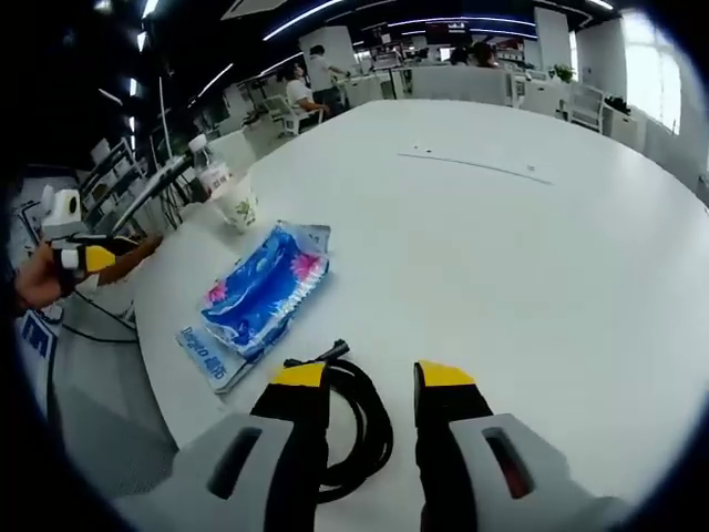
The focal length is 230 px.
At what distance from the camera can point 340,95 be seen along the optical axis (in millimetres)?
2950

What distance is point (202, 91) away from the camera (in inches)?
127.95

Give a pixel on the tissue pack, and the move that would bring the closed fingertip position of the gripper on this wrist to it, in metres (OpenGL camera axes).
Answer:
[260,294], offset (-0.113, 0.022, -0.087)

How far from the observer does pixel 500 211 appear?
256mm

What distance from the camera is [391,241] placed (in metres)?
0.261

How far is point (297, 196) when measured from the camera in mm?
386

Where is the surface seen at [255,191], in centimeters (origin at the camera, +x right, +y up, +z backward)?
(-23.9, 15.1, -46.2)

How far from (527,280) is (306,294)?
21.6cm

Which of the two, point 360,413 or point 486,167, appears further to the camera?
point 486,167

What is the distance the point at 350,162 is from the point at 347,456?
456 millimetres

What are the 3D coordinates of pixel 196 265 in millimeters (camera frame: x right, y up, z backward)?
(-287, -9, -327)

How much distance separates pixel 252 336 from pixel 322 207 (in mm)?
215

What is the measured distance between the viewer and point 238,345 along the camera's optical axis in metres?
0.183

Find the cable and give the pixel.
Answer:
[360, 427]

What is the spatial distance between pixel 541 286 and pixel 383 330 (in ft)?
0.514

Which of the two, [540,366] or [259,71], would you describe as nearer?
[540,366]

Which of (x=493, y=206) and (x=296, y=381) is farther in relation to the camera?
(x=493, y=206)

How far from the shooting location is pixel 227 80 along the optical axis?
341.7 centimetres

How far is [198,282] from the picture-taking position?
294 mm
